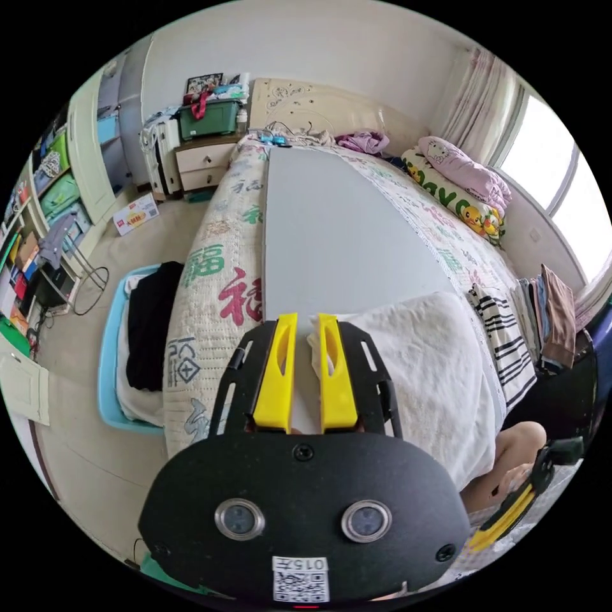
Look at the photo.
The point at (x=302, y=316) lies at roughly 36 cm from the camera.
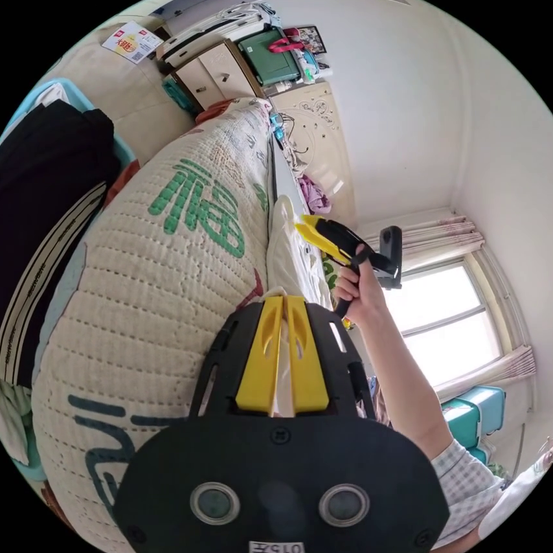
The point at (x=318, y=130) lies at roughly 195 cm from the camera.
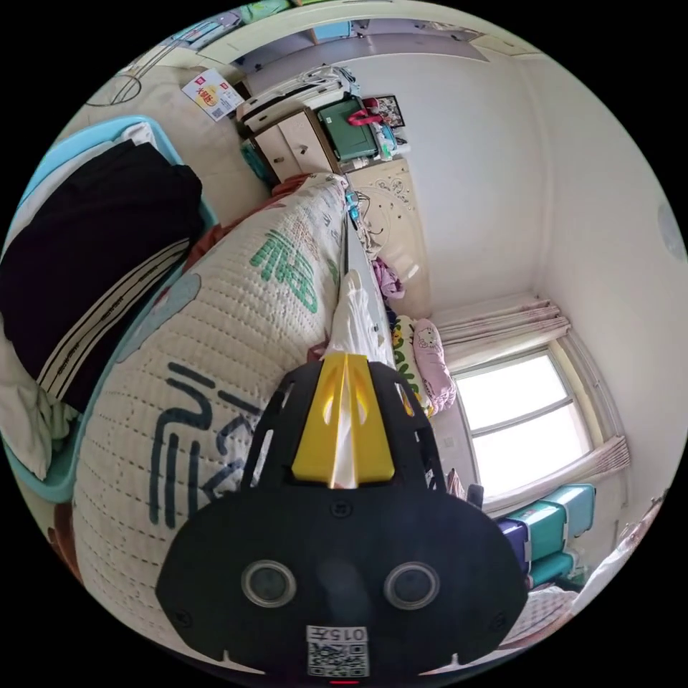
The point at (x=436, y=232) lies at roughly 249 cm from the camera.
